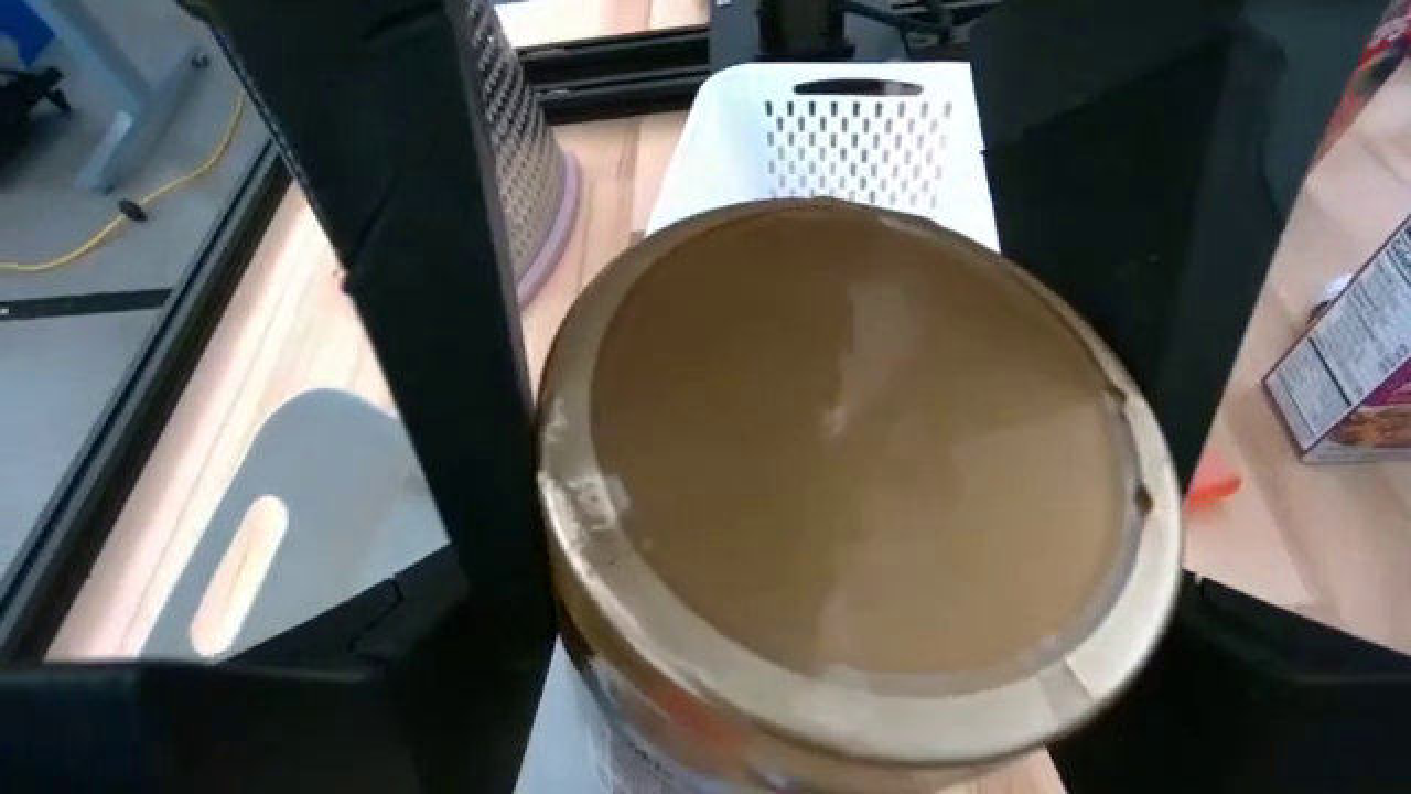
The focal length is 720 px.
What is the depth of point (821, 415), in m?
0.070
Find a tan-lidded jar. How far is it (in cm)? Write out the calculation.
Location: (860, 492)
Edge pixels: (543, 497), (1178, 497)
Size in the image = 1178 - 543 = 635 px
True size: about 5.9 cm
Depth = focal length * true size / size in the image = 720 * 5.9 / 635 = 6.7 cm
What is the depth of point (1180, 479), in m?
0.077
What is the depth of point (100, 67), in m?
2.170
